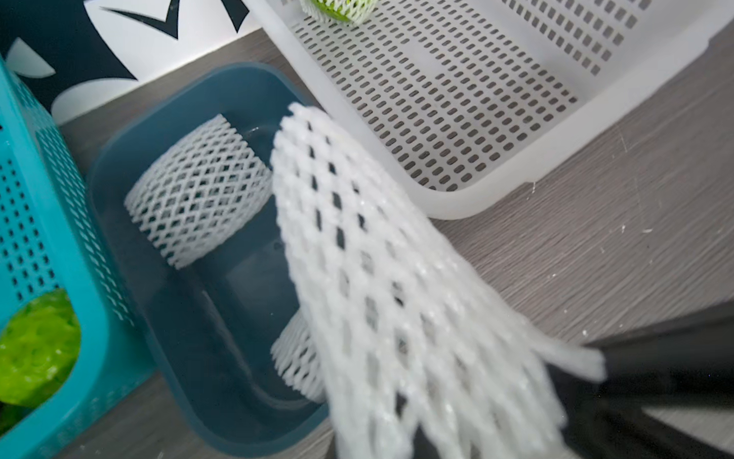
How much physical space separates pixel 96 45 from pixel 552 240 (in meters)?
0.467

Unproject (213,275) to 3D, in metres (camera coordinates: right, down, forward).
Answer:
(-0.121, 0.034, 0.273)

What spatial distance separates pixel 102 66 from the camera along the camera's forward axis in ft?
1.179

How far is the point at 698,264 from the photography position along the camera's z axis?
0.817ft

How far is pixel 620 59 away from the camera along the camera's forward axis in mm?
269

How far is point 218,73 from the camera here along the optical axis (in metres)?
0.265

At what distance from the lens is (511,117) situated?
0.300m

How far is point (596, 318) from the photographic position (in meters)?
0.243

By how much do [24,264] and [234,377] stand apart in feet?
0.717

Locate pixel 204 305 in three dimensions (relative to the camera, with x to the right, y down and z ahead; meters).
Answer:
(-0.123, 0.054, 0.262)

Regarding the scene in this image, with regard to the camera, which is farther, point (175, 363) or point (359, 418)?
point (175, 363)

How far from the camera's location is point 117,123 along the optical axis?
355 mm

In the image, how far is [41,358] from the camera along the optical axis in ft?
0.668

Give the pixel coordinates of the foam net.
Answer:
(396,292)

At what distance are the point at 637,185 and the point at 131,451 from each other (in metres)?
0.425

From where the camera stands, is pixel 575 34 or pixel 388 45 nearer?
pixel 575 34

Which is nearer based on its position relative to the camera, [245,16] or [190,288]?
[190,288]

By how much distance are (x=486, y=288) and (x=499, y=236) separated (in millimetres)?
203
